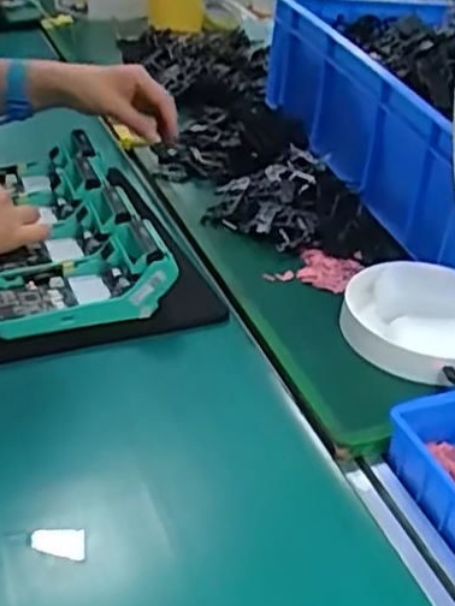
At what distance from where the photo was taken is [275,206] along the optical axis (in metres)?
0.836

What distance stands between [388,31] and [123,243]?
490mm

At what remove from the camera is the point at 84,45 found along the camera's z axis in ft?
4.567

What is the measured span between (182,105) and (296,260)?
1.203 ft

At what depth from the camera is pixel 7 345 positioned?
665 millimetres

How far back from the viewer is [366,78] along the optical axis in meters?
0.843

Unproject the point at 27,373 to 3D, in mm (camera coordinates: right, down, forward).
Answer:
(-175, 62, 671)

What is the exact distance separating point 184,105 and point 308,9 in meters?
0.201

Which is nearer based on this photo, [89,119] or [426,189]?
[426,189]

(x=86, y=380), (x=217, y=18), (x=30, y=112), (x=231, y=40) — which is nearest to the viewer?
(x=86, y=380)

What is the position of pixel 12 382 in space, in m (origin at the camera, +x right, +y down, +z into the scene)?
(-0.186, 0.070, 0.667)

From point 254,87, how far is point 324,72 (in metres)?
0.148

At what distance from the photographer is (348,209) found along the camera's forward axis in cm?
83.3

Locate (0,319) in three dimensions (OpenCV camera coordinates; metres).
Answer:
(-0.198, 0.015, 0.677)

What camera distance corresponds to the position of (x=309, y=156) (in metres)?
0.939

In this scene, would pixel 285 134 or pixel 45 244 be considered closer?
pixel 45 244

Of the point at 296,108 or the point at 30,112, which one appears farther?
the point at 296,108

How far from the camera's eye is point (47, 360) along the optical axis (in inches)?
26.65

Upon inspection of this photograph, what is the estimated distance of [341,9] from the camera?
1.003m

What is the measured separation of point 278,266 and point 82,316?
209mm

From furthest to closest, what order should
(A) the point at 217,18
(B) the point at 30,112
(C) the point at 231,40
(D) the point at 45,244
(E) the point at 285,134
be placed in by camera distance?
(A) the point at 217,18, (C) the point at 231,40, (E) the point at 285,134, (B) the point at 30,112, (D) the point at 45,244

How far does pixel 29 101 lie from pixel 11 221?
177 mm

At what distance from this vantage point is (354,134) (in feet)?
2.871
